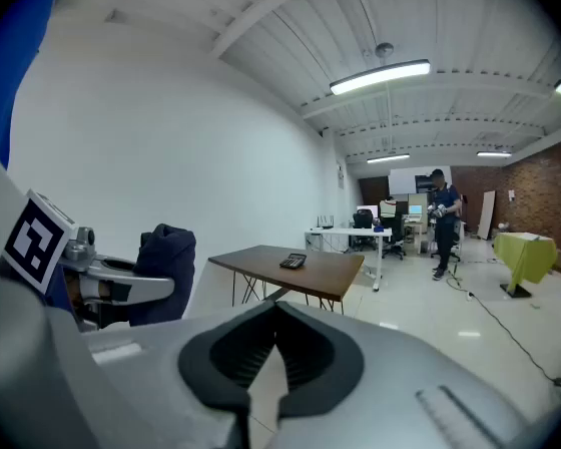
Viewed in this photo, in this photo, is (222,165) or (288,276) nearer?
(288,276)

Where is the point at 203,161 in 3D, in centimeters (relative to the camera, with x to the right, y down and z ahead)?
(-58.7, -48.5, 104.8)

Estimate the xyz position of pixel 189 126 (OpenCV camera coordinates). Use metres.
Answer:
(-0.679, -0.741, 0.929)

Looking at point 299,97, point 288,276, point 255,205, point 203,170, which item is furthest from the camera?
point 299,97

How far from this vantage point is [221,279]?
116.6cm

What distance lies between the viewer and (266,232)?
5.234ft

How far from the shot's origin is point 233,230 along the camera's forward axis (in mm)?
1271

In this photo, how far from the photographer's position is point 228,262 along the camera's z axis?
0.982 m

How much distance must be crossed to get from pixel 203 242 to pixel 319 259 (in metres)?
0.838

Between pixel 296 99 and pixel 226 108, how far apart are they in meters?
1.481

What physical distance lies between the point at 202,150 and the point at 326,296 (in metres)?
1.250

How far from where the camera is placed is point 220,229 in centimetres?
117.3

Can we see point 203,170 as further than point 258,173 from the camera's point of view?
No

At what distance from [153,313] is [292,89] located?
2746 millimetres

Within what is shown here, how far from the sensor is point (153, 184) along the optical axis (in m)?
0.775

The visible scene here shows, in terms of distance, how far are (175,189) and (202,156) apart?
0.340m

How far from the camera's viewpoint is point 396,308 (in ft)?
4.120

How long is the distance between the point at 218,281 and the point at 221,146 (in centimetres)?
112.6

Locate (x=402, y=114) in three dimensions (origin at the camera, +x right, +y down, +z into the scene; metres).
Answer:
(2.485, -2.240, 2.217)

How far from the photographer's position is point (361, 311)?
133.1 cm

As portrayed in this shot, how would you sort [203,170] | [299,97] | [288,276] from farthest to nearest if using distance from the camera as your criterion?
[299,97] > [203,170] > [288,276]

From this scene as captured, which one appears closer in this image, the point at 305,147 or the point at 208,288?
the point at 208,288

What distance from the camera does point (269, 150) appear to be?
1.658 meters
